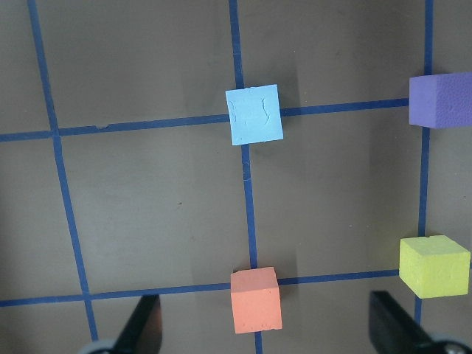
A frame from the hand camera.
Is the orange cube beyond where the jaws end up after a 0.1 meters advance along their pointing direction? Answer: yep
